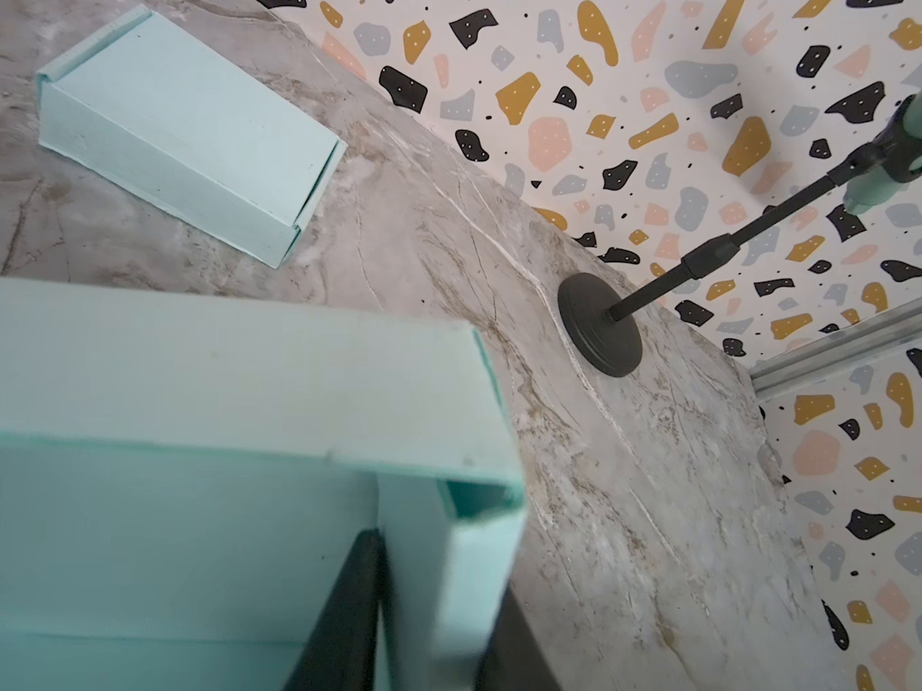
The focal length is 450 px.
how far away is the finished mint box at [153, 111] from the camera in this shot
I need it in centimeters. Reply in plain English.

About 26.5 cm from the camera.

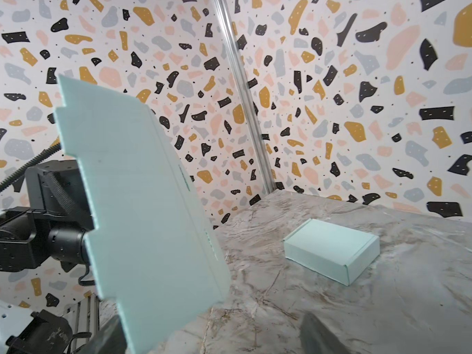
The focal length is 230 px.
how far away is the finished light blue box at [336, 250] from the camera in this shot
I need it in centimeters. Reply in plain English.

About 44.6 cm from the camera.

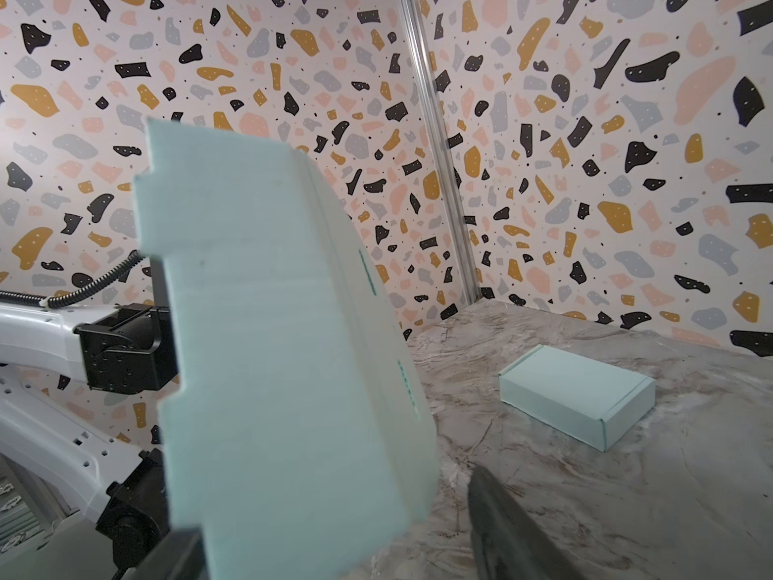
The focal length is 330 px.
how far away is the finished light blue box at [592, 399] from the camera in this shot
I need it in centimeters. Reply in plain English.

About 41.3 cm from the camera.

